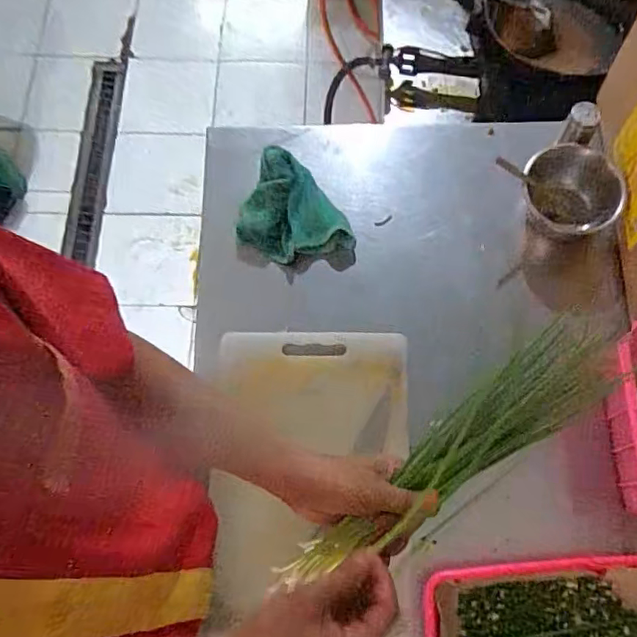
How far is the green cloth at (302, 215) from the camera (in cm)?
66.7
